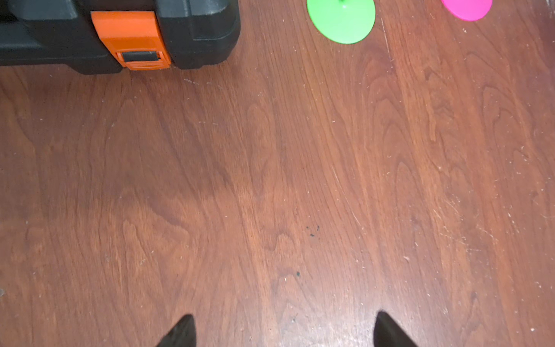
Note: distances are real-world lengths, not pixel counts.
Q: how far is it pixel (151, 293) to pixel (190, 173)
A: 3.6 in
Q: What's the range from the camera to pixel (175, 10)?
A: 6.2 in
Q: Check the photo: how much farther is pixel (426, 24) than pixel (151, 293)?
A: 2.8 in
